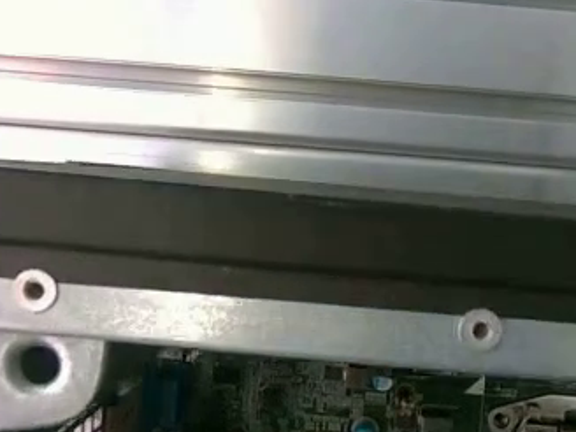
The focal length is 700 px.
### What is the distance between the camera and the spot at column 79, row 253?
around 85 millimetres

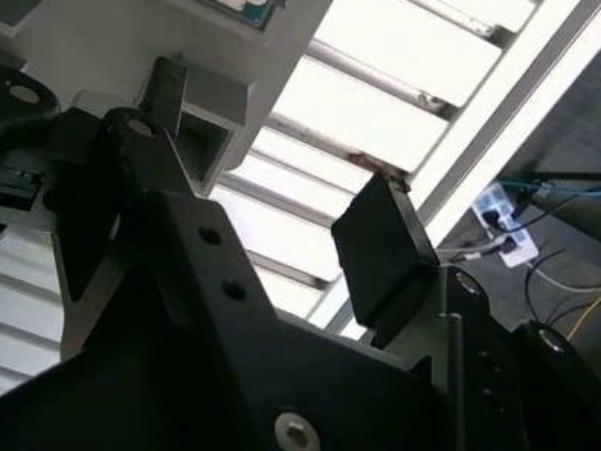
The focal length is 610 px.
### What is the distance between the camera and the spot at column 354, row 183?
around 306 millimetres

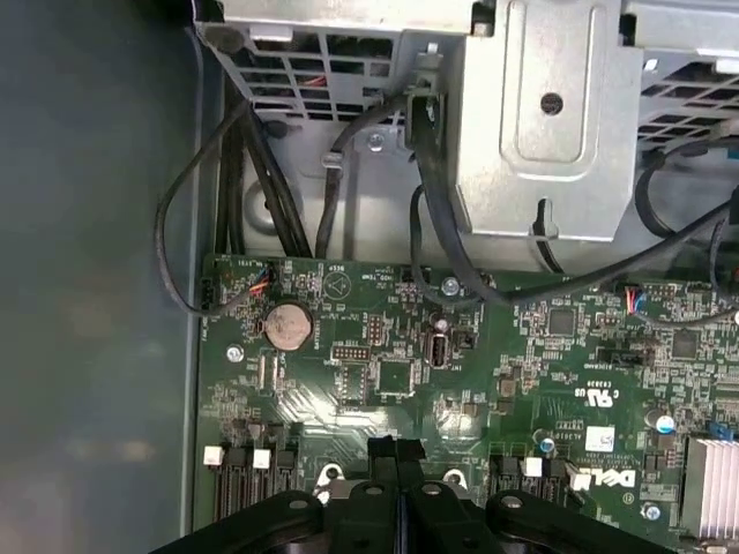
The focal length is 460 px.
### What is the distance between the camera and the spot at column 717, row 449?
around 203 millimetres

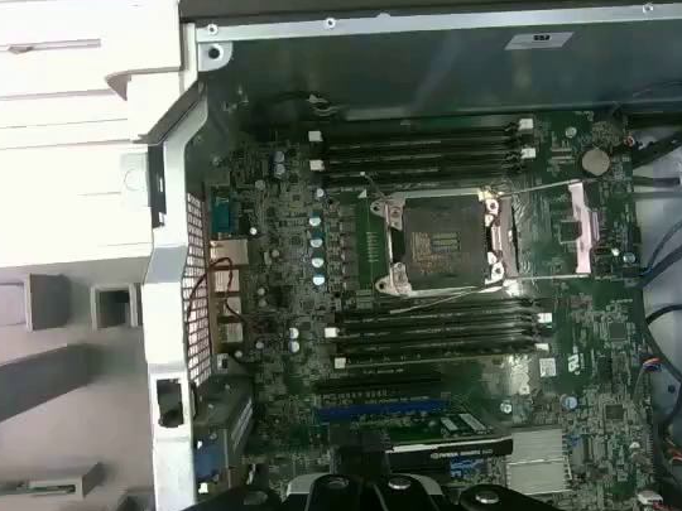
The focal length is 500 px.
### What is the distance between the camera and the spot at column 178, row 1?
around 208 millimetres

